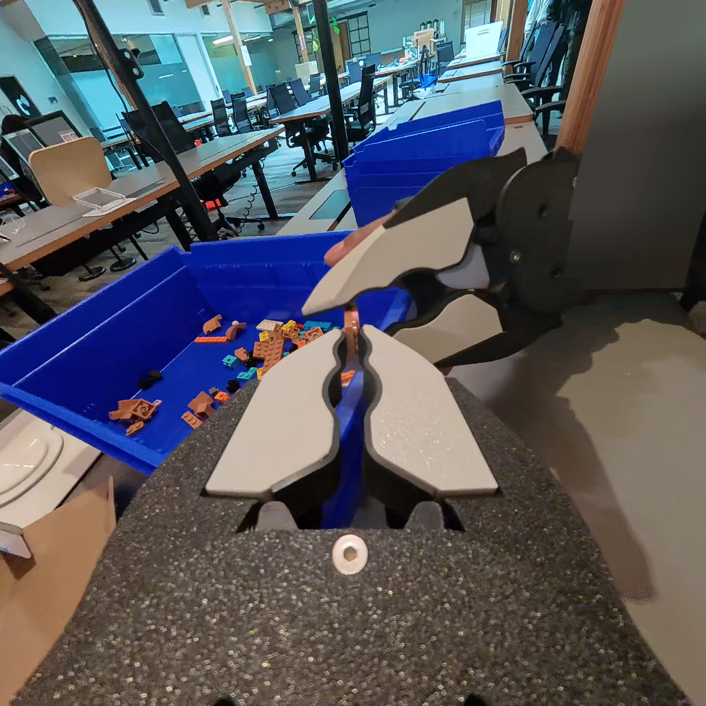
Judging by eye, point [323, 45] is 110.5cm from the camera.
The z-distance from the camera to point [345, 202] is 96.4cm.
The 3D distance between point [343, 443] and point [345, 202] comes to 96.5cm.
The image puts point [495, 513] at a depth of 5.9cm.
